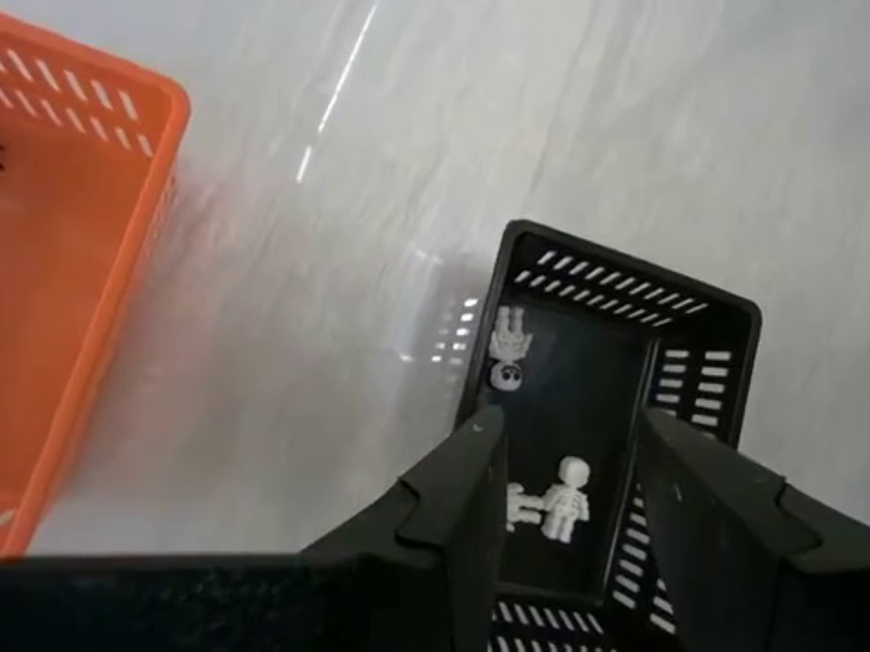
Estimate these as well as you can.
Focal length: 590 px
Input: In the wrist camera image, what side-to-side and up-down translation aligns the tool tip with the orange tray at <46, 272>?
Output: 17.5 cm to the left / 0.6 cm up
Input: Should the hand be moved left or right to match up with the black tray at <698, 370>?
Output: Right
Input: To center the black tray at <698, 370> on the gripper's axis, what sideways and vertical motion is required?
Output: 6.5 cm to the right / 4.6 cm down
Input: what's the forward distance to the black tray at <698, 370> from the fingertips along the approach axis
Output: 13.5 cm
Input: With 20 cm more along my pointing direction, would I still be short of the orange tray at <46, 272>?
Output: No
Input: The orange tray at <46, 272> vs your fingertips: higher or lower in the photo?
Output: Higher
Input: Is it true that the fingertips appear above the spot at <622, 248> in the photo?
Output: No
